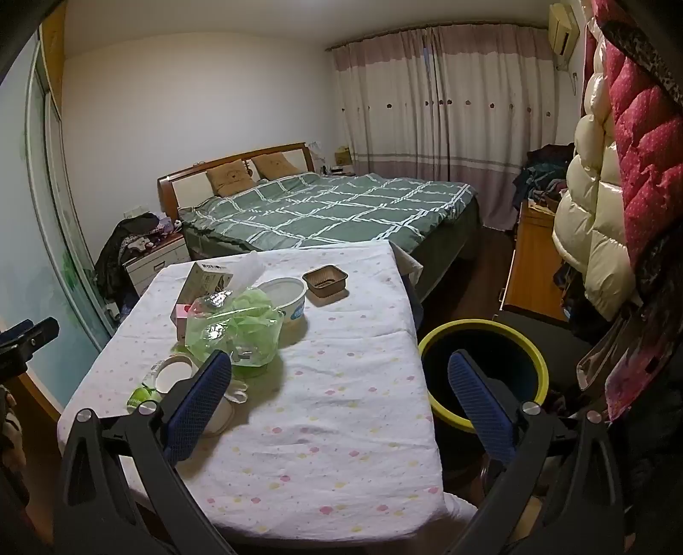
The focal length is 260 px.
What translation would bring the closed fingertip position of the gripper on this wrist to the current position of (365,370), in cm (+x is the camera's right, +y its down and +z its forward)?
(3.3, 7.9, 18.7)

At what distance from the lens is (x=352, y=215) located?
1.473 m

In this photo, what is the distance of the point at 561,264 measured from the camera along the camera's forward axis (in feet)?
2.560

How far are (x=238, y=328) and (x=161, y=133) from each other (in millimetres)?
2571

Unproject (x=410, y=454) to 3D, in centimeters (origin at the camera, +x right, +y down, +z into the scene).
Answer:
(7.2, 17.3, 21.1)

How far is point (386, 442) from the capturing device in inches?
8.93

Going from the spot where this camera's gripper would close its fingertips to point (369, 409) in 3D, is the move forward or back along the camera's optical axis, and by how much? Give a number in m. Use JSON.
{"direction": "forward", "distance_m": 0.137}

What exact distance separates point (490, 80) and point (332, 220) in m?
2.477

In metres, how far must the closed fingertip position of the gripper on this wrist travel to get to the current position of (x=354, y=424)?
0.171

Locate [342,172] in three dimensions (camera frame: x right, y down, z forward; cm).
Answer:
(4.9, -151.3, 348.9)

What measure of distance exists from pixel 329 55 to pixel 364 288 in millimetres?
4041

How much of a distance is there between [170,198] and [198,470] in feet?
8.084

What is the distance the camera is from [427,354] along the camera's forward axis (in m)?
0.414

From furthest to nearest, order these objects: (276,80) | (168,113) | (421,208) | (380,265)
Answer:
(276,80), (168,113), (421,208), (380,265)

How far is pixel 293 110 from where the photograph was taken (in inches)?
109.18

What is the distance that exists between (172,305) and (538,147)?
3.236 m

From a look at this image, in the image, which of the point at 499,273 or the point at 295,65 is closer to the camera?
the point at 499,273

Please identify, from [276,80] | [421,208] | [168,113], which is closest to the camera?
[421,208]

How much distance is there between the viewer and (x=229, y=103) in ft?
7.107

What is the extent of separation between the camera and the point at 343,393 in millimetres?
290

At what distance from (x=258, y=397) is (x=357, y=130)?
11.876ft

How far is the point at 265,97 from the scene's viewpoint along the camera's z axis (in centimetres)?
244.6

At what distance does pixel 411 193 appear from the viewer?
1.831 metres

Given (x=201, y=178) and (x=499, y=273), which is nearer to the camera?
(x=499, y=273)

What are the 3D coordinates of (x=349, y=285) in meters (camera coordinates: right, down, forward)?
(0.020, 0.011, 0.497)

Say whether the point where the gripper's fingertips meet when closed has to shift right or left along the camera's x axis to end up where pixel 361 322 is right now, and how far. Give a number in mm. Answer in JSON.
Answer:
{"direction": "right", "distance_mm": 34}

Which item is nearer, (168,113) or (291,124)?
(168,113)
